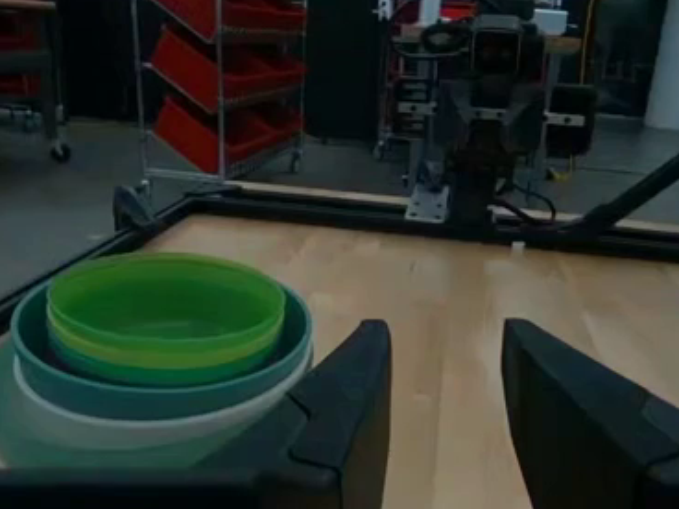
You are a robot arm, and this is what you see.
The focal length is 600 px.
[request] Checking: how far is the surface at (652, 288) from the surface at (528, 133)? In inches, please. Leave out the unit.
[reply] 10
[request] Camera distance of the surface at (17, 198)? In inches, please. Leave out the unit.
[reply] 135
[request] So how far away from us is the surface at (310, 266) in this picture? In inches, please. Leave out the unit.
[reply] 26
